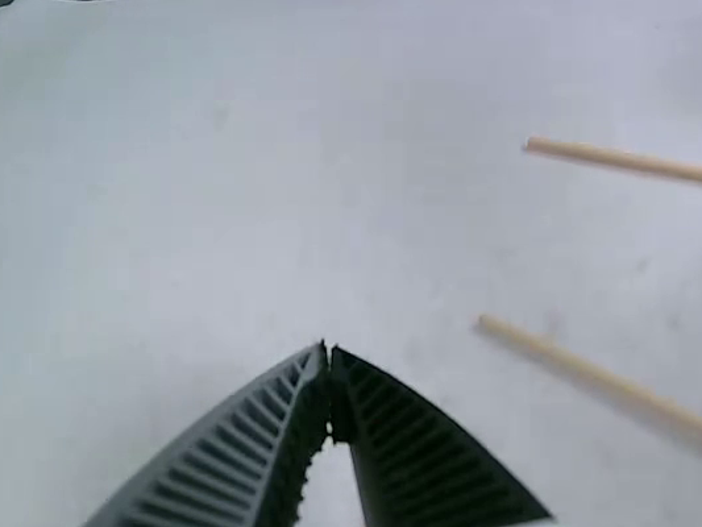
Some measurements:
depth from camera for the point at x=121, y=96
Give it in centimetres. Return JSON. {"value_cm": 40.8}
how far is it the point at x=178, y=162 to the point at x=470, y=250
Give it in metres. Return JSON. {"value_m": 0.184}
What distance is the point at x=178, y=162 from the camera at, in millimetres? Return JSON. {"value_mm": 350}
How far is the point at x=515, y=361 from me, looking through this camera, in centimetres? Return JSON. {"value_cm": 22.9}
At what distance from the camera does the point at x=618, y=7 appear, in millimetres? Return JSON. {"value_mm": 354}
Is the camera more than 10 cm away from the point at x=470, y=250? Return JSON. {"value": true}
